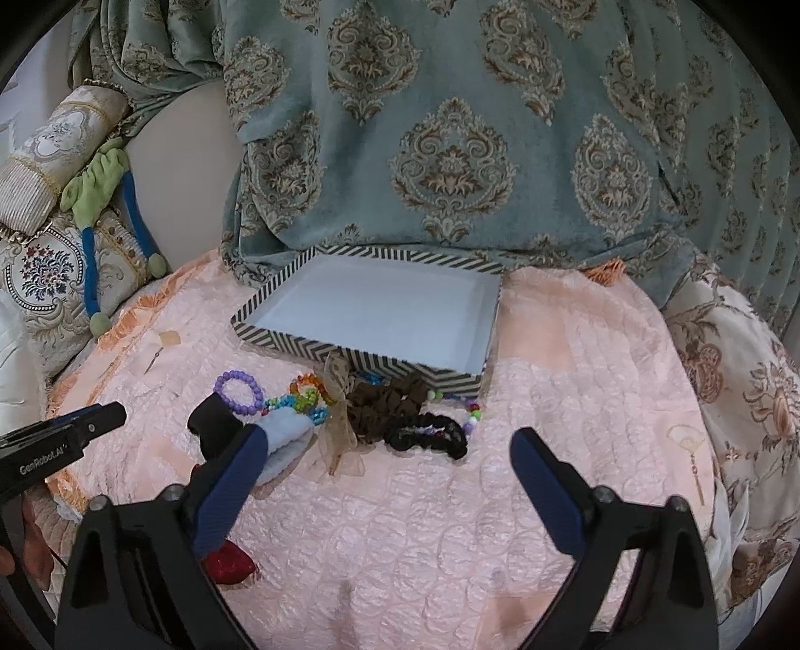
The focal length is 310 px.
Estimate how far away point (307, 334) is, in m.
0.395
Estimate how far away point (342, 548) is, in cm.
18.9
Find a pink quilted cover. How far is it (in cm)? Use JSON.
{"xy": [423, 551], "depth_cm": 18.3}
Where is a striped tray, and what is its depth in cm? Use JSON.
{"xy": [443, 380], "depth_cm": 28.3}
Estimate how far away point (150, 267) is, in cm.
69.3
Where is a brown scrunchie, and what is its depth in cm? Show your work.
Location: (370, 405)
Opposite edges: (349, 421), (425, 386)
Apparent span = sqrt((425 - 349)^2 + (421 - 386)^2) = 84 px
Physical span ≈ 7.6 cm
Distance = focal length * physical span / apparent span = 310 * 7.6 / 84 = 28.0 cm
